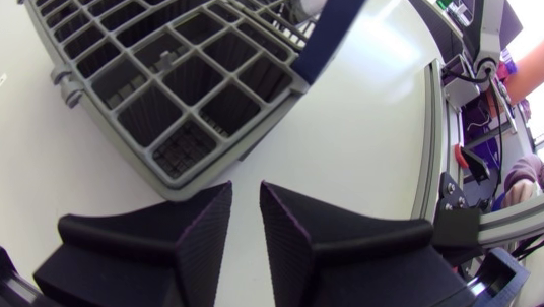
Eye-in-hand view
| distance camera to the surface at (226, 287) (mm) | 160 |
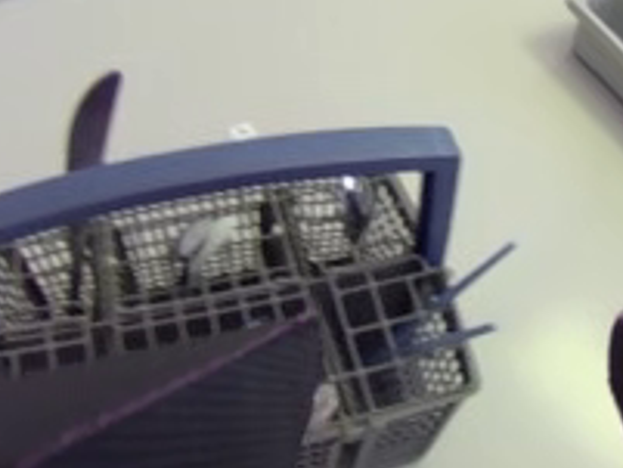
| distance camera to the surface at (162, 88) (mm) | 558 |
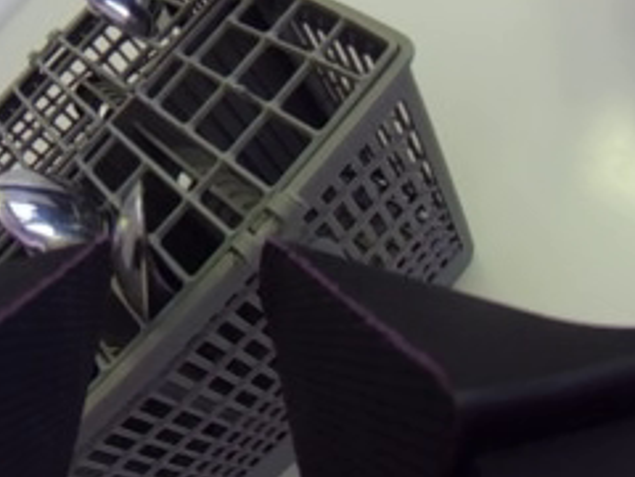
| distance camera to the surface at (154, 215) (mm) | 148 |
